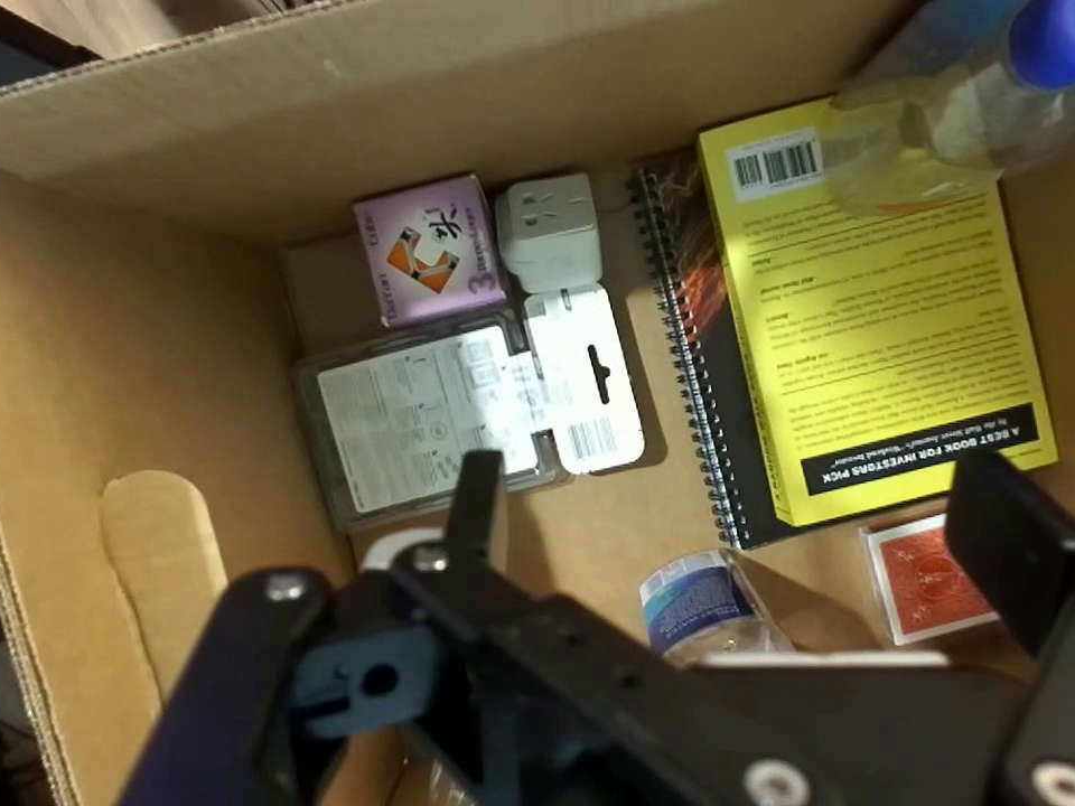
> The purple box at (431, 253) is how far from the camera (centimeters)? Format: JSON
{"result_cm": 39.2}
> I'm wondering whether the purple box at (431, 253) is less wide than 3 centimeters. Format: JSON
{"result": false}
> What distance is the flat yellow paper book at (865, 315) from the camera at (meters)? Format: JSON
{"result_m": 0.414}
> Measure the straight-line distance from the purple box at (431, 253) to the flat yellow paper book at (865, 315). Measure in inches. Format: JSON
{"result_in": 8.6}
